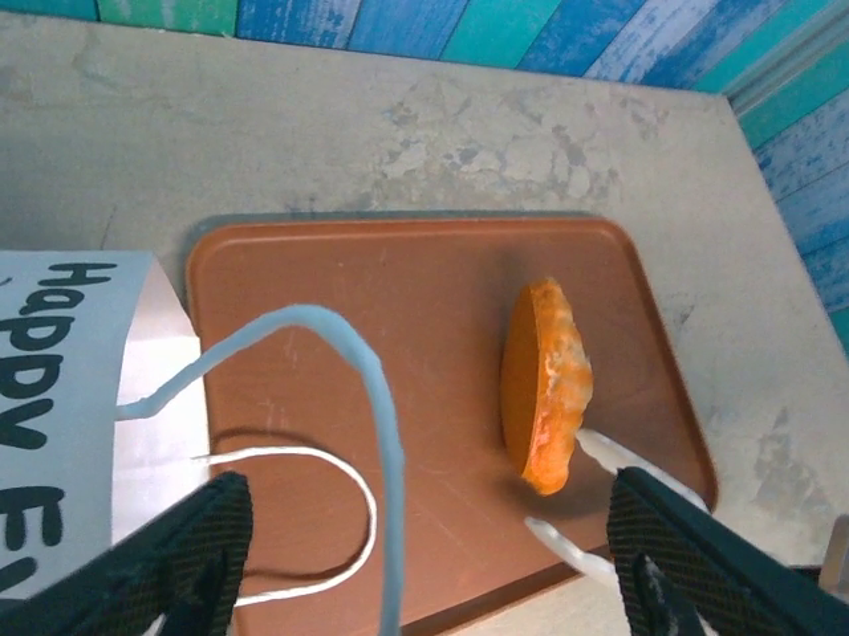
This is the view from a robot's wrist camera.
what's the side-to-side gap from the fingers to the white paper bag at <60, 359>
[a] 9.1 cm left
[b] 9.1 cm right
a

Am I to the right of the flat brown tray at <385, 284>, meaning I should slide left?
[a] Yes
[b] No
a

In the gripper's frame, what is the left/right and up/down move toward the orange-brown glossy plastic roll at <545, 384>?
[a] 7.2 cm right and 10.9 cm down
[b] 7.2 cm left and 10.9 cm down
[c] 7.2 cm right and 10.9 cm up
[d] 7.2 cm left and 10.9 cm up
a

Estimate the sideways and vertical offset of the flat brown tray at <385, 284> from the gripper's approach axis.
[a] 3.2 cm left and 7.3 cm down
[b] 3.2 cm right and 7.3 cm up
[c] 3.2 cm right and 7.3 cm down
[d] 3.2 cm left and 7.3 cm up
a

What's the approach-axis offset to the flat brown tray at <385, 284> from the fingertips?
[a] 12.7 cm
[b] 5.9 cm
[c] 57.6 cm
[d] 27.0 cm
d

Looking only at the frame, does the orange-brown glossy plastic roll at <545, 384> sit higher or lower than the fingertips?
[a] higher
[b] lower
a

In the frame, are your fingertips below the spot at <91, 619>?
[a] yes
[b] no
b

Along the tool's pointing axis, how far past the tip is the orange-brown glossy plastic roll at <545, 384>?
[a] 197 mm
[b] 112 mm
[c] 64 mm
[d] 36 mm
a

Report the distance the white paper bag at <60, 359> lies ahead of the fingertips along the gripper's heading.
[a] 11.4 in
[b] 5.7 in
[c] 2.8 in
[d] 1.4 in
d

